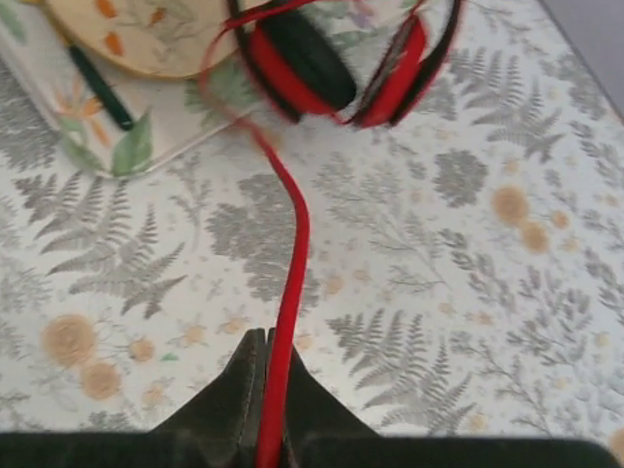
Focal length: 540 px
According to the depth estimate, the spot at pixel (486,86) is 57.3 centimeters from the camera.
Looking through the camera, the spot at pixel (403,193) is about 51.9 centimeters away.
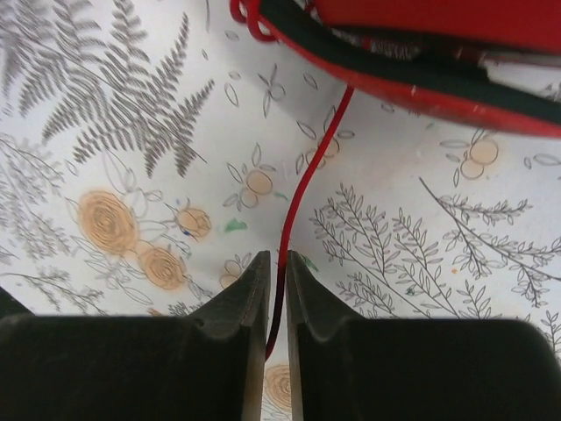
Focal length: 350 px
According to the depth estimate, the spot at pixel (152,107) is 16.4 centimeters from the camera.
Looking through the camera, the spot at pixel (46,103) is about 17.9 centimeters away.
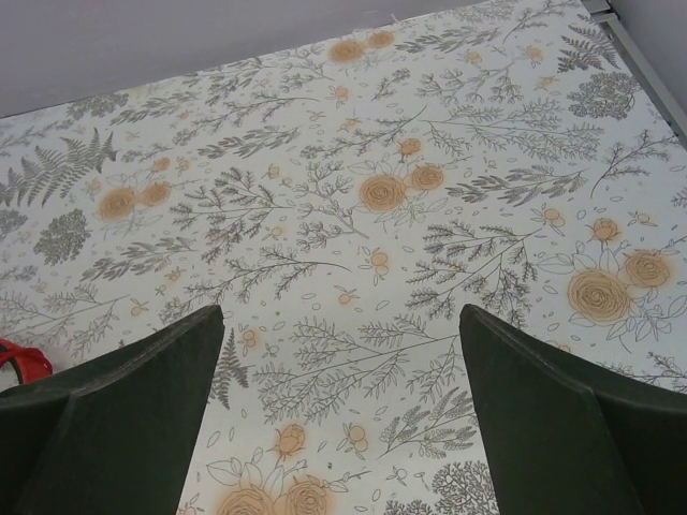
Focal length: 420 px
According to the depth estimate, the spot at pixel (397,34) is 46.5 centimeters from the camera.
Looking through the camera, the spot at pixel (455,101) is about 40.3 centimeters away.
